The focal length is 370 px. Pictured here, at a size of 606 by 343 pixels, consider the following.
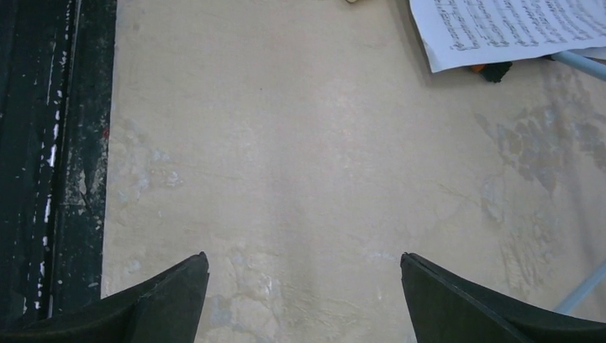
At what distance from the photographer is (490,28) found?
40.6 cm

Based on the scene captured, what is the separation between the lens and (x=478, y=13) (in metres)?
0.414

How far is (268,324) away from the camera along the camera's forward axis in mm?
295

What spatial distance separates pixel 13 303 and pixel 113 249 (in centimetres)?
7.4

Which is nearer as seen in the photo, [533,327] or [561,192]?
[533,327]

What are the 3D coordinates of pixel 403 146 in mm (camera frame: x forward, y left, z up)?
(366, -101, 25)

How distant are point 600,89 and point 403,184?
30.6 centimetres

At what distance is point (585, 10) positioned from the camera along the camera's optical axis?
47.1cm

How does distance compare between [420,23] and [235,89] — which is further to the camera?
[420,23]

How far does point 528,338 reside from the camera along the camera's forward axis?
0.063 metres

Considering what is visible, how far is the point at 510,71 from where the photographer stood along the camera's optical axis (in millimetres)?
421

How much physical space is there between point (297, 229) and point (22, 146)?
23.6cm

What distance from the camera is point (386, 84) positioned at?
1.260 feet

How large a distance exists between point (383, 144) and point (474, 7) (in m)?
0.208

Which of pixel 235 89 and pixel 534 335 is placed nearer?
pixel 534 335

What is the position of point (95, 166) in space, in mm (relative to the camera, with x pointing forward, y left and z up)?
(314, 178, 5)

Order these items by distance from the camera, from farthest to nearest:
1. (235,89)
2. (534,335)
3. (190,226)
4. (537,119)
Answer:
(537,119) → (235,89) → (190,226) → (534,335)

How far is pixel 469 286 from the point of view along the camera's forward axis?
3.88 inches

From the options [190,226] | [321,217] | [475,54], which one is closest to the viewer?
[190,226]

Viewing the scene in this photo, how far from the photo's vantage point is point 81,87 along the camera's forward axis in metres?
0.329

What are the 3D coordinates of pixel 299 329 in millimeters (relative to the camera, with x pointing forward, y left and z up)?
(298, 3, -130)

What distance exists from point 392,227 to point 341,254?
55 mm

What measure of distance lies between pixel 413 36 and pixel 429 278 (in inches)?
14.24
